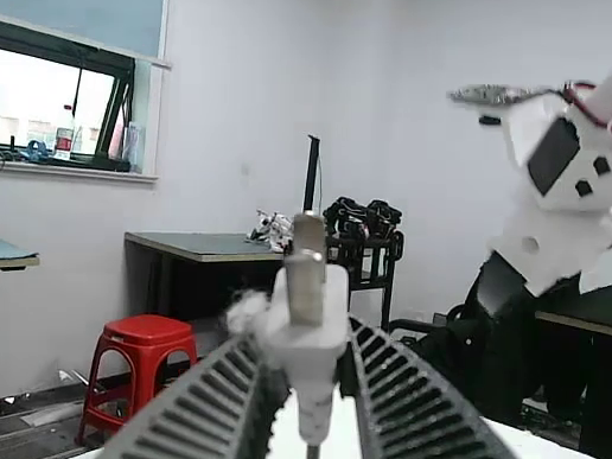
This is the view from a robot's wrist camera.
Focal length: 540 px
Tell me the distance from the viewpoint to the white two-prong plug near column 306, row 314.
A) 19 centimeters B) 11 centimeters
B
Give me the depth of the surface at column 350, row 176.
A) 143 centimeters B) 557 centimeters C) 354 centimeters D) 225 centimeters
D
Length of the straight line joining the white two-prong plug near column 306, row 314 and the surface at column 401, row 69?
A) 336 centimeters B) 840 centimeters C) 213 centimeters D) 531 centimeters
C
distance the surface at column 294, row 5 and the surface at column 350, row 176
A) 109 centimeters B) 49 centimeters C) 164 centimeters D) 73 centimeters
D
